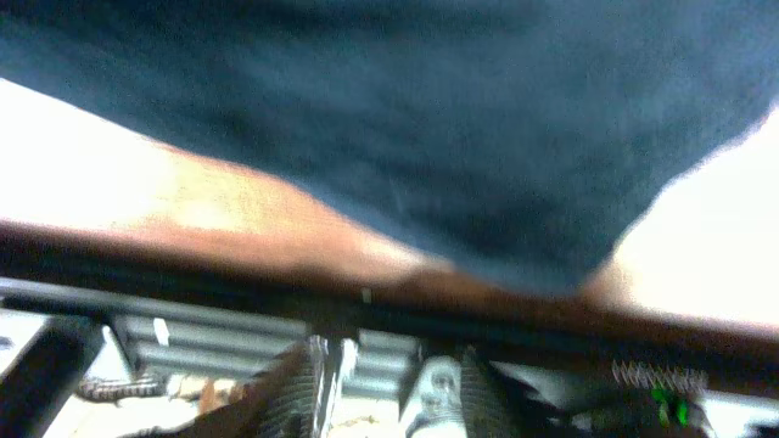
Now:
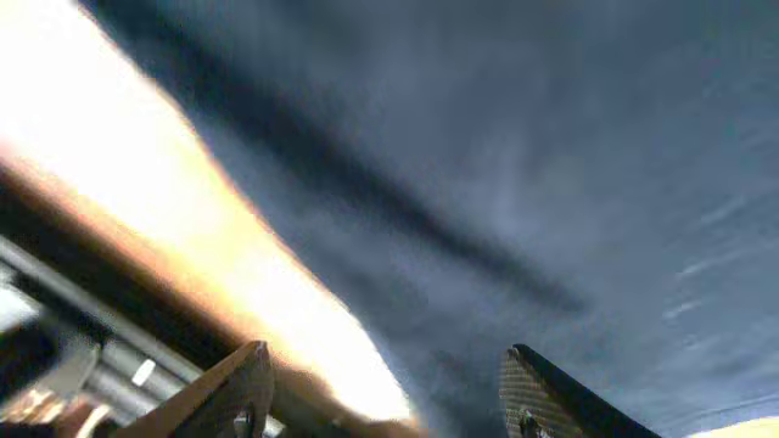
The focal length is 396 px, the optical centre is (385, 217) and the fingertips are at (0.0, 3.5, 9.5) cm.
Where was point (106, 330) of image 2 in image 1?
[105, 312]
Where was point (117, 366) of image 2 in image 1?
[139, 336]
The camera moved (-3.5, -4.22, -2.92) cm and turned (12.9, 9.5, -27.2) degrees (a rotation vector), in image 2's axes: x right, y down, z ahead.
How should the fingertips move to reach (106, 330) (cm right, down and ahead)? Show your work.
In image 1: (105, 312)
Lens distortion: small
With the camera's turn undone = (105, 312) rotated by (-12.9, -9.5, 27.2) degrees = (-62, 242)
Disparity in x = -62 - 106 = -168 px
Pixels from centre = -62 - 385 = -447 px
Depth = (focal length * move right - pixels from centre * move ahead) / disparity = (396 * (-3.5) - (-447) * (-2.92)) / (-168) = (-1386 - 1305.24) / (-168) = -2691.24 / (-168) = 16.0 cm
Right of the camera ≈ -11.4 cm
Down from the camera ≈ 4.6 cm
From the fingertips = (right, down, depth) - fingertips = (-11.4, 4.6, 16.0) - (0.0, 3.5, 9.5) = (-11.4, 1.1, 6.5) cm
Is that point where the fingertips would close? no
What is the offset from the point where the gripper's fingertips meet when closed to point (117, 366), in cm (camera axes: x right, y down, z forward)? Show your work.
In image 1: (139, 336)
Lens distortion: small
With the camera's turn undone = (139, 336) rotated by (-12.9, -9.5, 27.2) degrees = (-42, 287)
Disparity in x = -42 - 117 = -159 px
Pixels from centre = -42 - 385 = -427 px
Depth = (focal length * move right - pixels from centre * move ahead) / disparity = (396 * (-3.5) - (-427) * (-2.92)) / (-159) = (-1386 - 1246.84) / (-159) = -2632.84 / (-159) = 16.6 cm
Right of the camera ≈ -11.4 cm
Down from the camera ≈ 6.3 cm
From the fingertips = (right, down, depth) - fingertips = (-11.4, 6.3, 16.6) - (0.0, 3.5, 9.5) = (-11.4, 2.8, 7.1) cm
Is that point where the fingertips would close? no
